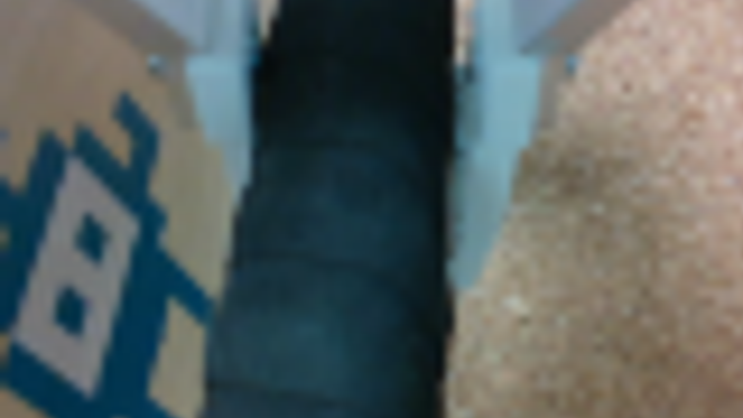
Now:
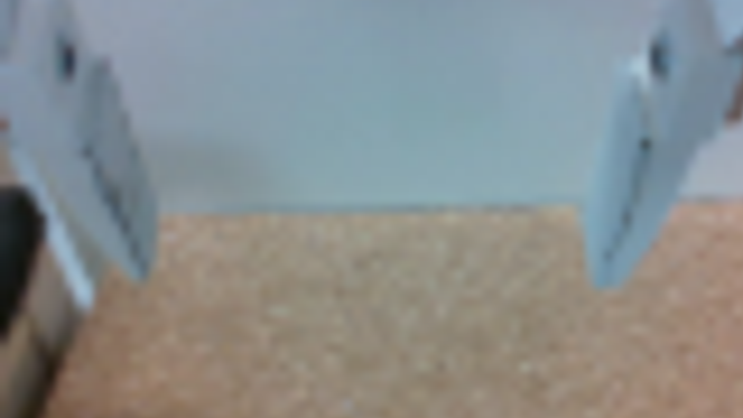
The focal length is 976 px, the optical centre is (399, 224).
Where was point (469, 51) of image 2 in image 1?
out of view
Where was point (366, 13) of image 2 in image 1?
out of view
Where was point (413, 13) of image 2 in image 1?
out of view
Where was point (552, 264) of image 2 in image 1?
out of view
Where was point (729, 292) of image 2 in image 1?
out of view
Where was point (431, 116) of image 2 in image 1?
out of view
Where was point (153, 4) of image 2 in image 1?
out of view
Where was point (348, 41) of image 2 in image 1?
out of view
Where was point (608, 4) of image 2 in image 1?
out of view
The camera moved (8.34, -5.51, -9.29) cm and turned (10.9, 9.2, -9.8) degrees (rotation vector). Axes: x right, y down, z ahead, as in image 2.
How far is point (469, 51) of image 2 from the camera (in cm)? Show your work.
Match in image 1: out of view, so can't triangulate
Depth by eye ≈ 45.9 cm
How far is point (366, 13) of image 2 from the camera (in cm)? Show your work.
Match in image 1: out of view, so can't triangulate
Depth by eye ≈ 45.4 cm
